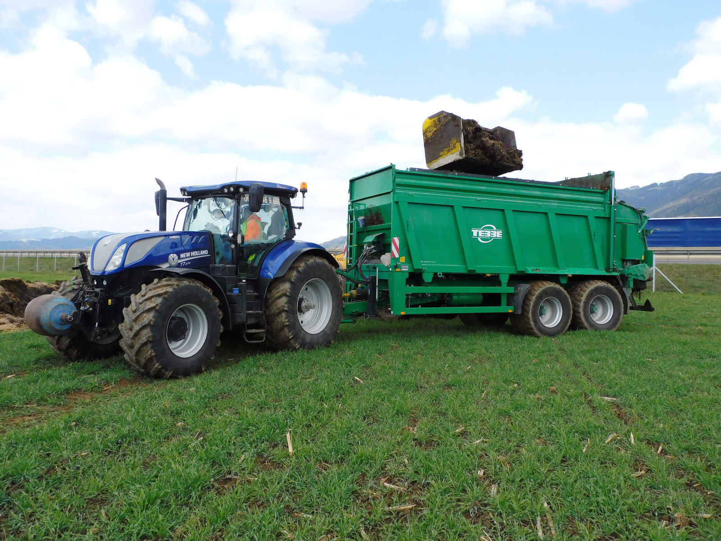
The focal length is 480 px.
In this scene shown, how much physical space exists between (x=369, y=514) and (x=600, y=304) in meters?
8.94

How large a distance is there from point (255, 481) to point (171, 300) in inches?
116

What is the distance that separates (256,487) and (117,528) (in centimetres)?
79

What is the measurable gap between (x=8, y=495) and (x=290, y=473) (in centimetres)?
168

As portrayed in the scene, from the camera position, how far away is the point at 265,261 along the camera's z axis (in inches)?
276

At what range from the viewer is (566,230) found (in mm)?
9578

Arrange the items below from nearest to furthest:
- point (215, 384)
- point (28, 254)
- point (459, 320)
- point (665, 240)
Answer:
point (215, 384)
point (459, 320)
point (665, 240)
point (28, 254)

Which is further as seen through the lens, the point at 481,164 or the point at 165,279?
the point at 481,164

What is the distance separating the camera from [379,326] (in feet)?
33.1

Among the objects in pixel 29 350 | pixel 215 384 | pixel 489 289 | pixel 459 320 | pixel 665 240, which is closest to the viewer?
pixel 215 384

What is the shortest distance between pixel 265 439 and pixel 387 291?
480 centimetres

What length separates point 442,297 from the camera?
8.73 meters

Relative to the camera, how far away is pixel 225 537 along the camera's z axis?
8.39 feet

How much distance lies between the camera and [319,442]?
3.65m

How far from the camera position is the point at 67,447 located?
3.47 m

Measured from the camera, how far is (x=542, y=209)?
929cm

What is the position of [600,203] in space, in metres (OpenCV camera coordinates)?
(4.99, -1.39, 9.95)

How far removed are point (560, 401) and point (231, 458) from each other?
3.18 metres

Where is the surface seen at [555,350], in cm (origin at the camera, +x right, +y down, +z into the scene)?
(311, 127, 762)

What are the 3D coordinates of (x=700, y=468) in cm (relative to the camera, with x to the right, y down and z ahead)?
(236, 137, 330)

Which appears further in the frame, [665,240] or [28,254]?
[28,254]

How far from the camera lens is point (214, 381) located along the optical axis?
5.31 meters
